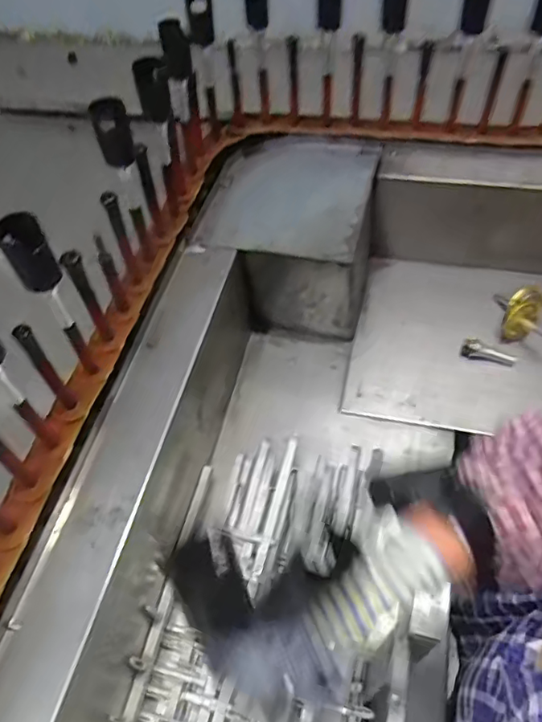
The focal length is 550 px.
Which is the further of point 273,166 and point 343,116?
point 273,166

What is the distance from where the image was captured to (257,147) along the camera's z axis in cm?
98.0

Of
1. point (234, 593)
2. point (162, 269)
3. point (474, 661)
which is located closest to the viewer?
point (234, 593)

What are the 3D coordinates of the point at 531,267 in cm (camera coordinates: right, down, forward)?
(48.8, -17.6, 104.3)

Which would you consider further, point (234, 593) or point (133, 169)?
point (133, 169)

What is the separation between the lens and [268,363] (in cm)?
88.8

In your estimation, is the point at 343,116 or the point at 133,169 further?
the point at 343,116

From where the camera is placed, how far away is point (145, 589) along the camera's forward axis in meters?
0.671

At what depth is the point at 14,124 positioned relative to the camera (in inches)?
41.64

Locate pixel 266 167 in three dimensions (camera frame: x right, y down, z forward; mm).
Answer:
(-8, -351, 1008)

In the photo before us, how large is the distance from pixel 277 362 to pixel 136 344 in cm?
24.9

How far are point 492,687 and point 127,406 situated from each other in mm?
487

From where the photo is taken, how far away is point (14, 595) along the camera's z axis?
1.791 feet

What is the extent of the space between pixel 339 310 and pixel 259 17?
44.5 cm

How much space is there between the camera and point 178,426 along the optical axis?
73.7 centimetres

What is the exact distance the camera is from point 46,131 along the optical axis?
107.0 centimetres

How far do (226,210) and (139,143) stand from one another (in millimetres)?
214

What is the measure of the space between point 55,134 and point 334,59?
0.562 metres

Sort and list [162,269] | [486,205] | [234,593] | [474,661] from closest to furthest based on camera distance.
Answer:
[234,593]
[474,661]
[162,269]
[486,205]

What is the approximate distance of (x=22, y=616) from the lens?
54.5cm

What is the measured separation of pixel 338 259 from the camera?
790mm

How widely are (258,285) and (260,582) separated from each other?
437 millimetres

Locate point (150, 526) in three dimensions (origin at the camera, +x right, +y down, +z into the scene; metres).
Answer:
(-0.158, 0.218, 0.728)
